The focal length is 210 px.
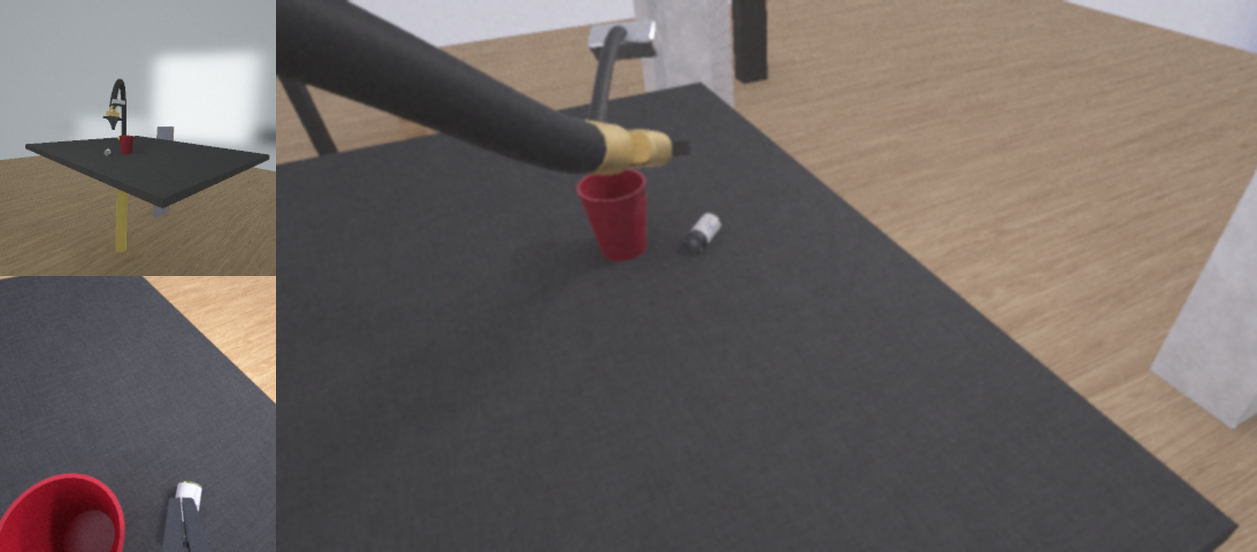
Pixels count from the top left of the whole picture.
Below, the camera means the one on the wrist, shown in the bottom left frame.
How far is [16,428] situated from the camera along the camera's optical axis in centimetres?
27.3

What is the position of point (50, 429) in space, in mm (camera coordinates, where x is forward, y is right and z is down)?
(272, -107, 20)

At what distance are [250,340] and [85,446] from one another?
195.6 cm

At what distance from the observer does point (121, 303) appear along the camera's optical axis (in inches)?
16.21

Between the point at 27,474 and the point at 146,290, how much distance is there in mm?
401

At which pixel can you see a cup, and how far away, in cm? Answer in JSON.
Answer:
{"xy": [58, 535], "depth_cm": 19.8}

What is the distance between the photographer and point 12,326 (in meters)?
0.371

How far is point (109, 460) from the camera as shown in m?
0.250

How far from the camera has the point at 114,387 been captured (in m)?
0.307

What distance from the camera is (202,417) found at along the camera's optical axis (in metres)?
0.280

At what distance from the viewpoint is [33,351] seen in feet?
1.120

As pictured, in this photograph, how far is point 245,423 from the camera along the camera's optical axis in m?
0.276

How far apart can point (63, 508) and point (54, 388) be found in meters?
0.174

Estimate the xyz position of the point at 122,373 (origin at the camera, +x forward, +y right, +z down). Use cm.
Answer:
(32.1, -2.1, -6.0)

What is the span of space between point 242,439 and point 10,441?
0.290m
